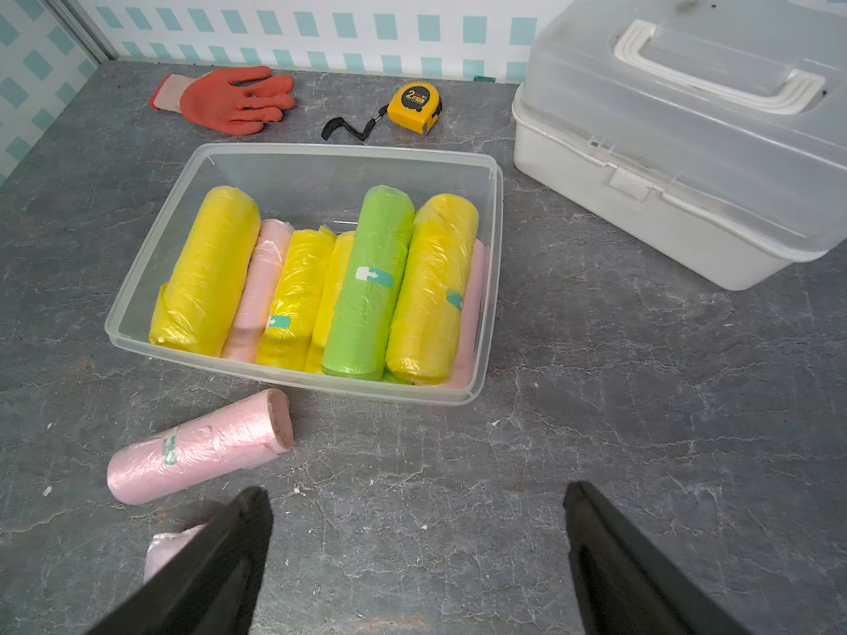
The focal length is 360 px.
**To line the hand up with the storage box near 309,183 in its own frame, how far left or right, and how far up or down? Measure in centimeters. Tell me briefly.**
Move the gripper 11.2 cm left and 3.2 cm up.

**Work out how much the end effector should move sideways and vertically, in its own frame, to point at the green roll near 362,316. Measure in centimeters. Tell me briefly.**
The gripper should go 3.8 cm left and 3.1 cm down.

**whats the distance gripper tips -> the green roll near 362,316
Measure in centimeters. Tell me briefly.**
The fingertips are 17.3 cm from the green roll near 362,316.

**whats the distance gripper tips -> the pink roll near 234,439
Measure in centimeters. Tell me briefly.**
The fingertips are 23.9 cm from the pink roll near 234,439.

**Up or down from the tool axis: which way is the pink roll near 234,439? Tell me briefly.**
Shift down.

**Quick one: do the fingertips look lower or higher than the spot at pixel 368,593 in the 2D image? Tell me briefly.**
In the 2D image, the fingertips appear higher than the spot at pixel 368,593.

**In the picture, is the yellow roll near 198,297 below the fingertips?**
No.

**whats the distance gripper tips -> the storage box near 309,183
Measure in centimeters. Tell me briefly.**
The fingertips are 34.8 cm from the storage box near 309,183.

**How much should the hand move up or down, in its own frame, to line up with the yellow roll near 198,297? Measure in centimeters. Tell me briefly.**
Move 3.1 cm down.

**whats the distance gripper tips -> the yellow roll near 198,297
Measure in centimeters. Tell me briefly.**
The fingertips are 26.4 cm from the yellow roll near 198,297.

